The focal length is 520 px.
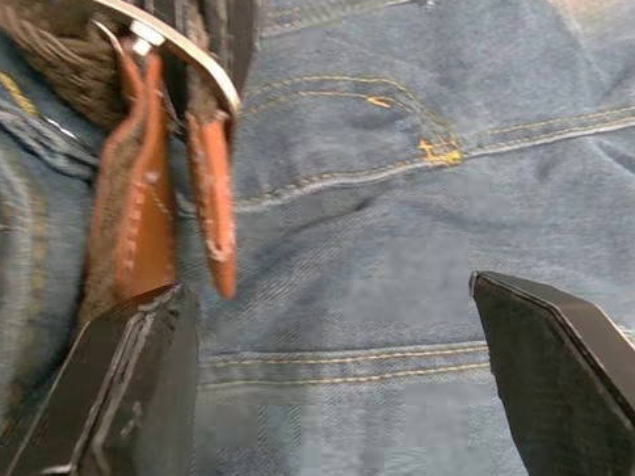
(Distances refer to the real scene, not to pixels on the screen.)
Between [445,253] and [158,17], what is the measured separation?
0.110 meters

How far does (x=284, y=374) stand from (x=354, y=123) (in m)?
0.086

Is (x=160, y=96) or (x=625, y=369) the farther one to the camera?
(x=160, y=96)

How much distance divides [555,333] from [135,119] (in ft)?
0.265

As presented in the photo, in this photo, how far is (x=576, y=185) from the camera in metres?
0.192

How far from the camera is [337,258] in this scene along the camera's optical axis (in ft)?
0.488

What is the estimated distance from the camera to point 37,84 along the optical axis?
10.9cm

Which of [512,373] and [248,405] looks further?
[248,405]

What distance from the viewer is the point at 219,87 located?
0.101 m

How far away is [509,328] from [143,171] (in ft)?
0.235

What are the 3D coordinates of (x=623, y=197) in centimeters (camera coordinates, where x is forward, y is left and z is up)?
(19.4, -11.4, 1.5)

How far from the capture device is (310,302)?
0.465 feet

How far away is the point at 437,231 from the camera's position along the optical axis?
0.169 metres

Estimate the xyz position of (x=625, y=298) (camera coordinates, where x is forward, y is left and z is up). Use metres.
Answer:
(0.184, -0.109, -0.022)

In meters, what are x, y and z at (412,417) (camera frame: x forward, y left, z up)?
(0.143, -0.027, -0.050)

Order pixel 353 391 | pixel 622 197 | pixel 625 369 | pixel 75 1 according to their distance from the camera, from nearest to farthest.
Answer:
pixel 625 369
pixel 75 1
pixel 353 391
pixel 622 197

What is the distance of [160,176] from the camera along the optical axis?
0.100 m

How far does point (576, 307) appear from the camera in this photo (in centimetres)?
7.7

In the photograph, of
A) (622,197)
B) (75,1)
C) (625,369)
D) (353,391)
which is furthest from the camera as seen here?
(622,197)

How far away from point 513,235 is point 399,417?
78 mm

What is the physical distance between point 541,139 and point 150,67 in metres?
0.153

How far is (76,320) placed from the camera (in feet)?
0.316

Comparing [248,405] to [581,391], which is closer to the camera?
[581,391]
